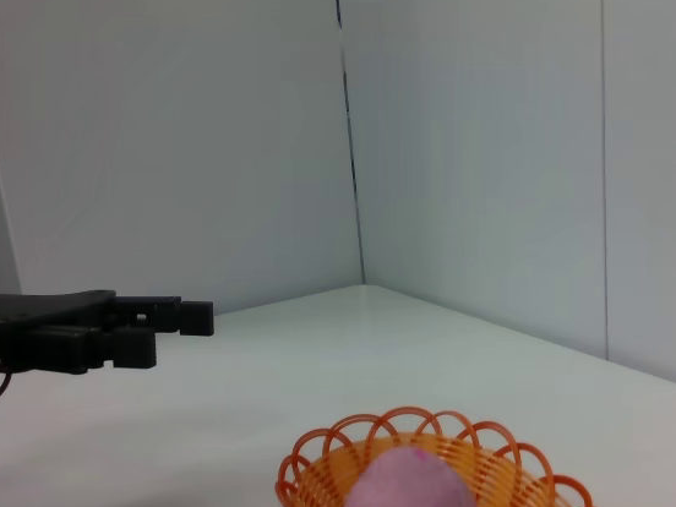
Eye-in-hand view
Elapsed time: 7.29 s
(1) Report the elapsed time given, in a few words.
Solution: 7.29 s
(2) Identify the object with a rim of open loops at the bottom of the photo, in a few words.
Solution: A woven-looking basket
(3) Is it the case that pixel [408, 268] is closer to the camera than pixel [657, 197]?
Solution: Nope
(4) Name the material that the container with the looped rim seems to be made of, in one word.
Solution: Plastic
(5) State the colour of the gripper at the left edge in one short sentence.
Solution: The gripper is black.
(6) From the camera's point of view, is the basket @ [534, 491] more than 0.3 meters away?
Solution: Yep
